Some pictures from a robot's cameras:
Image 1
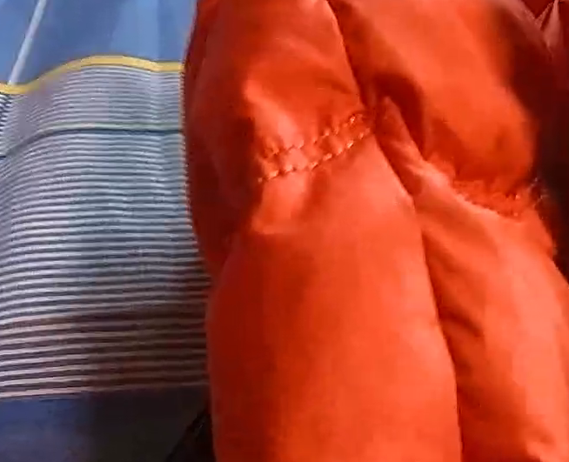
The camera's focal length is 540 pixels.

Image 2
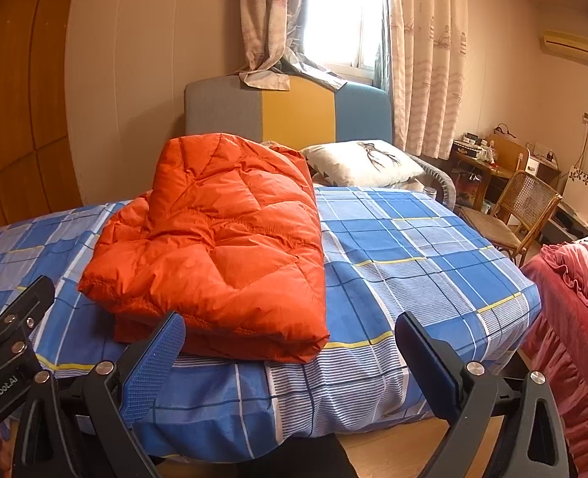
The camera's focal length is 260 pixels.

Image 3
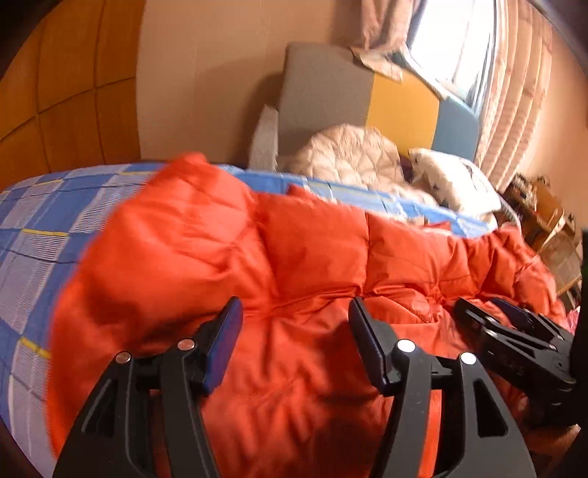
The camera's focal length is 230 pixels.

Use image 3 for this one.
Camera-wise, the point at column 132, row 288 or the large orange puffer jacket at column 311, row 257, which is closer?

The point at column 132, row 288

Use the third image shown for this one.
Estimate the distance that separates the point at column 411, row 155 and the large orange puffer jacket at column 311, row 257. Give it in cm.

83.1cm

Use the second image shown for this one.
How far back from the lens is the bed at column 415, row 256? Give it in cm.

47.6cm

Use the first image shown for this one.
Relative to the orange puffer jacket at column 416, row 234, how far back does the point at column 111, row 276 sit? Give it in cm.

8.7cm

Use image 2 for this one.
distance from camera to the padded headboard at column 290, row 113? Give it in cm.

118.4cm

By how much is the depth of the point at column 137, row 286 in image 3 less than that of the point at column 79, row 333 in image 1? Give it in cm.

5.7cm

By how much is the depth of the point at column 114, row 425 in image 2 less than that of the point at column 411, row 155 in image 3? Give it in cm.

70.3cm

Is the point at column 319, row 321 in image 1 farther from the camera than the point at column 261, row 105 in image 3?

No

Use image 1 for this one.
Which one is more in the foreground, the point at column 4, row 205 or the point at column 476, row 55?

The point at column 476, row 55

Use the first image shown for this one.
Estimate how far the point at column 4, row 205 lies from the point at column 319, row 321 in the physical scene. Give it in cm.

14.9cm

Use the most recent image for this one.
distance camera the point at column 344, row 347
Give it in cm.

10.6cm

